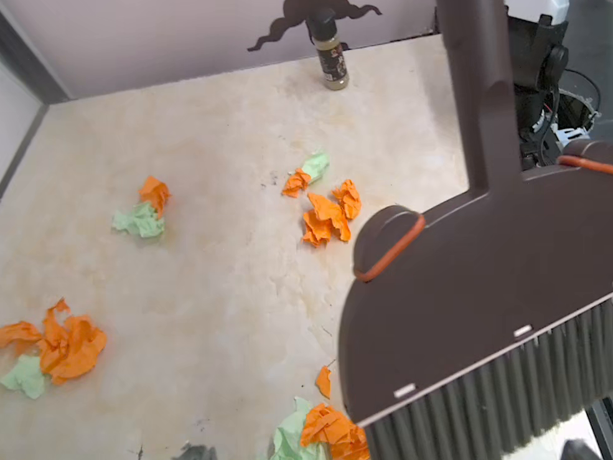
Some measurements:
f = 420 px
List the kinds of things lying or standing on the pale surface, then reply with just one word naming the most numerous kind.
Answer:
Paper
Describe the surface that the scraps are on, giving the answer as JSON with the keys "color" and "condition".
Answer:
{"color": "pale beige", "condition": "littered and marked"}
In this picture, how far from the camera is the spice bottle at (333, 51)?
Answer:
619 millimetres.
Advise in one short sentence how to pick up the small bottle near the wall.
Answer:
Grip it gently around the middle of its body and lift it straight up, keeping it upright.
